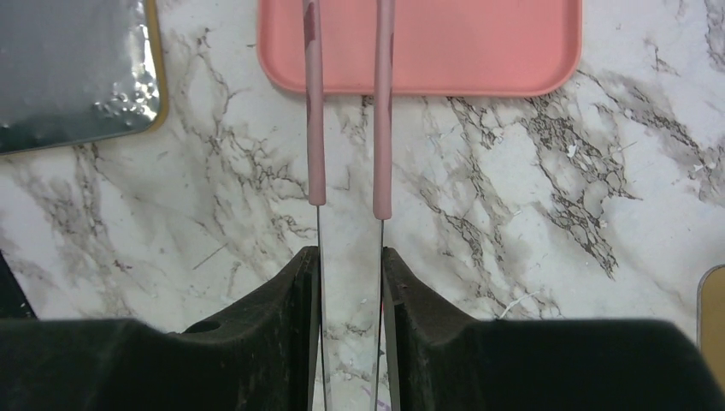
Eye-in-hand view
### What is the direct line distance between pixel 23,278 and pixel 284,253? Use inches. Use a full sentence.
The straight-line distance between pixel 23,278 and pixel 284,253 is 7.9 in.

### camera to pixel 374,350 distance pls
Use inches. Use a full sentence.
Relative to the camera, pixel 374,350 sits at a depth of 10.3 in.

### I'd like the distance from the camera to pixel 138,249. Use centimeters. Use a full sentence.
From the lens, pixel 138,249 is about 27.2 cm away.

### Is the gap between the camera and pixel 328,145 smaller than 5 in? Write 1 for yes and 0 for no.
0

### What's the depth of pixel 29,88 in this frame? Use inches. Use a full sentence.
The distance between the lens and pixel 29,88 is 10.8 in.

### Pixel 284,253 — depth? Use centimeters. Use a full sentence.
The estimated depth of pixel 284,253 from the camera is 26.7 cm.

